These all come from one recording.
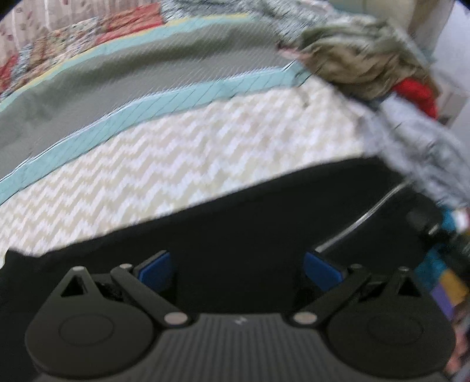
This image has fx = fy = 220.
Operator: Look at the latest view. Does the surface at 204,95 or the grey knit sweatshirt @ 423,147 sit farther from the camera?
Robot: The surface at 204,95.
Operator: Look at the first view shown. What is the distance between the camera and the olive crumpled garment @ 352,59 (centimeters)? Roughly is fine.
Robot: About 30 centimeters.
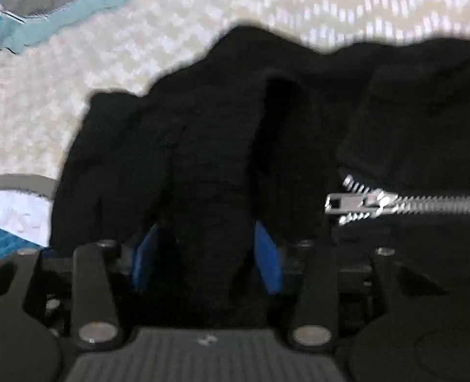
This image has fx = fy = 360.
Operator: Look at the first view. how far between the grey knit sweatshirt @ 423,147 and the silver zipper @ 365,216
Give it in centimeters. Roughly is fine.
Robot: About 14 centimeters.
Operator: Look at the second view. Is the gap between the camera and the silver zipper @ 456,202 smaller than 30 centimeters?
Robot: Yes.
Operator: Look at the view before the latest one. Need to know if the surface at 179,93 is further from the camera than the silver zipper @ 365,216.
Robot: Yes.
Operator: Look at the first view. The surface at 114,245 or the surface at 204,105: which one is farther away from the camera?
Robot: The surface at 204,105.
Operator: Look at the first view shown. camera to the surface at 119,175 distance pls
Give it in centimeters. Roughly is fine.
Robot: About 26 centimeters.
